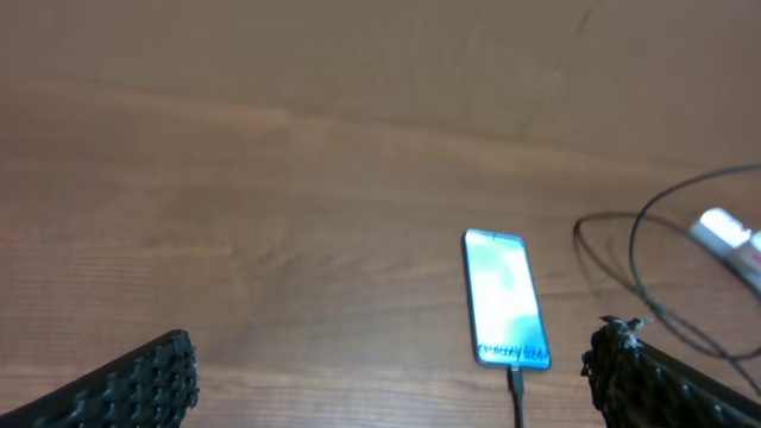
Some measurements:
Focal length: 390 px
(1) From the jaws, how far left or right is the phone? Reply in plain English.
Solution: Looks like 12.8 cm right.
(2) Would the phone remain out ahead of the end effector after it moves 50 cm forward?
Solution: Nope.
